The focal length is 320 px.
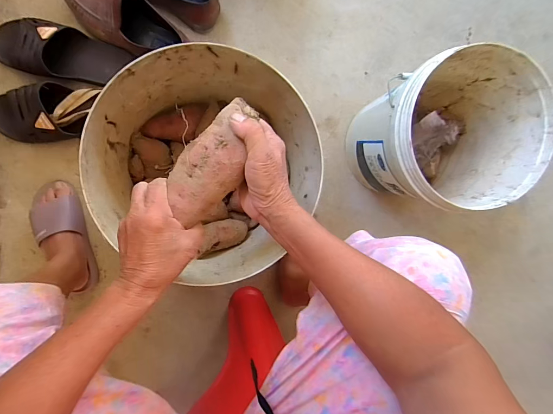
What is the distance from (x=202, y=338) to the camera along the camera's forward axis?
0.744 meters

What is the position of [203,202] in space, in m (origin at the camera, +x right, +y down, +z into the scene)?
(-0.076, -0.005, 0.326)

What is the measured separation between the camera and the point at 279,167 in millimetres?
325

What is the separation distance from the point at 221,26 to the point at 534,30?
739 mm

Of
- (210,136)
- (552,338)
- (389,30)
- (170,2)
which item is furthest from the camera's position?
(552,338)

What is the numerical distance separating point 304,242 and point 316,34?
1.932 ft

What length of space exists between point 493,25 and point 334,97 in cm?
41.1

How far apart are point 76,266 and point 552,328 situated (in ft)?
3.765

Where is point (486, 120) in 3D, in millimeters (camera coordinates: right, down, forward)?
(402, -167, 657)

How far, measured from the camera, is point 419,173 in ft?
1.667

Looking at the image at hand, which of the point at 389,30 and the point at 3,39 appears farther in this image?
the point at 389,30

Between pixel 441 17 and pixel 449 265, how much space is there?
68.3 centimetres

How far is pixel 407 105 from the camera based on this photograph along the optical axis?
50.7 cm

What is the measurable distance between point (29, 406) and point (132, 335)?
532mm

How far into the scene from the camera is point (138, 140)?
0.532 meters

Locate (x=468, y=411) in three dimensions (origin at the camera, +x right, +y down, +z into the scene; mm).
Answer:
(132, 142, 234)

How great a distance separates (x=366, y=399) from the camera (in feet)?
1.112

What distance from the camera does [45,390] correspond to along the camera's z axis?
0.774 ft

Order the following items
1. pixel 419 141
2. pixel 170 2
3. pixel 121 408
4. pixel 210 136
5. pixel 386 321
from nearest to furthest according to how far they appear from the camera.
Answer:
1. pixel 386 321
2. pixel 210 136
3. pixel 121 408
4. pixel 419 141
5. pixel 170 2

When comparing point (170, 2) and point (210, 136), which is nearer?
point (210, 136)

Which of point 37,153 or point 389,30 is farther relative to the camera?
point 389,30

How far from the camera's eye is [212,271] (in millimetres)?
462

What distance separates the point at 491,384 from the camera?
0.835ft
